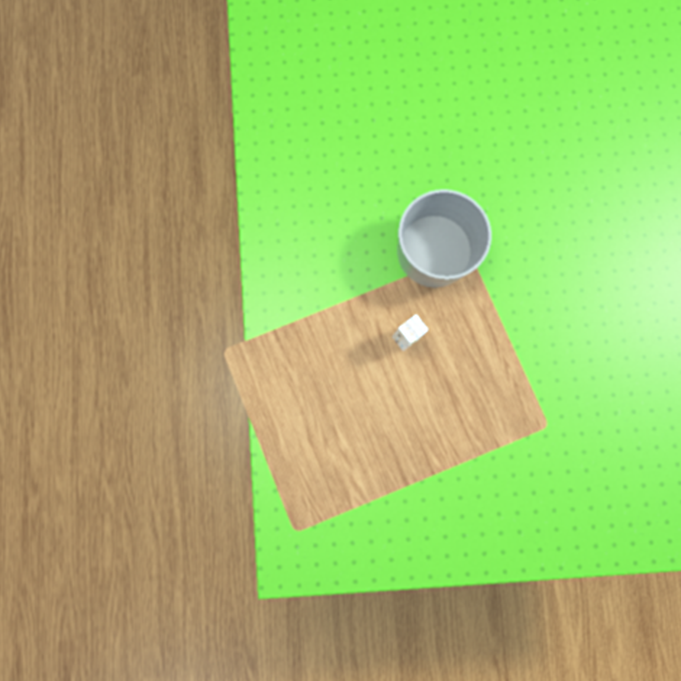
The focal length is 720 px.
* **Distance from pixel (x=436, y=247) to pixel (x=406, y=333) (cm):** 16.5
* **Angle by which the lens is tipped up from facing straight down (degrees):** 9
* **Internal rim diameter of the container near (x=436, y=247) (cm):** 11.6
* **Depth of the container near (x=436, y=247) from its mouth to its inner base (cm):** 7.8
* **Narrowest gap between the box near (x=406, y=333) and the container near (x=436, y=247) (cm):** 5.4
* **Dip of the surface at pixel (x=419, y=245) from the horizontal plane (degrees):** 0
